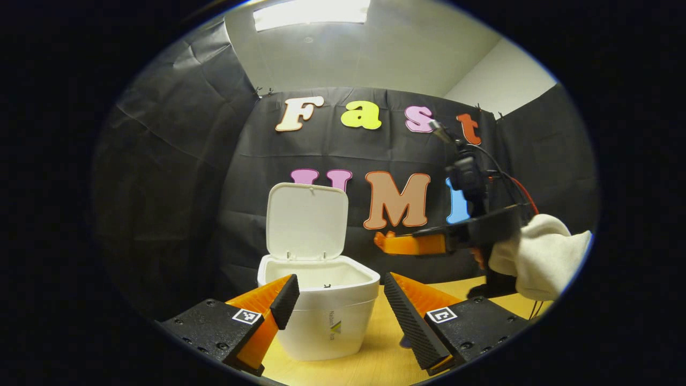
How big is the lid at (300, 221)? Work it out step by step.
True size ≈ 17.9 cm
Endpoints: (266, 219), (347, 224)
Apparent size = √((347 − 266)² + (224 − 219)²) = 81 px
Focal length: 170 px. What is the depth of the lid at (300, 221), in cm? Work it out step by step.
Depth = focal length × true size / apparent size = 170 × 17.9 / 81 = 37.6 cm
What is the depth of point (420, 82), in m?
1.604
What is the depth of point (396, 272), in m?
0.707
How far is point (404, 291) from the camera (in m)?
0.102
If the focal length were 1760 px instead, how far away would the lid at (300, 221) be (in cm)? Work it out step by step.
Depth = focal length × true size / apparent size = 1760 × 17.9 / 81 = 388.9 cm
